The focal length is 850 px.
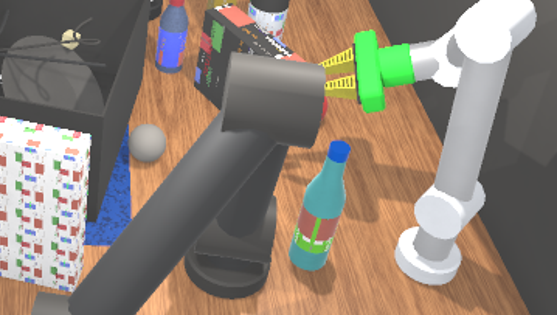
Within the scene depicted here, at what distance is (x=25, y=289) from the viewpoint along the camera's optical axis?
1.22 metres

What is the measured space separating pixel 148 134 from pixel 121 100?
8.5 cm

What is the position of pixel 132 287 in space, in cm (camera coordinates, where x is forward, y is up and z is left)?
(100.7, -15.5, 17.2)

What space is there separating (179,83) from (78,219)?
1.896 feet

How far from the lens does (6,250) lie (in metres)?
1.19

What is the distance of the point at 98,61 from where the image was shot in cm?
162.3

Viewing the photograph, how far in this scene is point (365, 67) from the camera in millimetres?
1347

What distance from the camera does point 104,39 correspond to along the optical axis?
1.59 m

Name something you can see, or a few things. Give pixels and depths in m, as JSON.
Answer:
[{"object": "bottle", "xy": [320, 211], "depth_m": 1.281}, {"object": "ball", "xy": [146, 143], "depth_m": 1.431}, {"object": "box", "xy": [17, 197], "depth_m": 1.122}]

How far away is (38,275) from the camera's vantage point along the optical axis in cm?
122.0

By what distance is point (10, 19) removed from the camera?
1.57 meters

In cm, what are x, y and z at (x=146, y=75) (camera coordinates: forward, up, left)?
(166.5, 16.3, 26.0)

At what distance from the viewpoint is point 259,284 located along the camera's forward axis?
4.254 ft
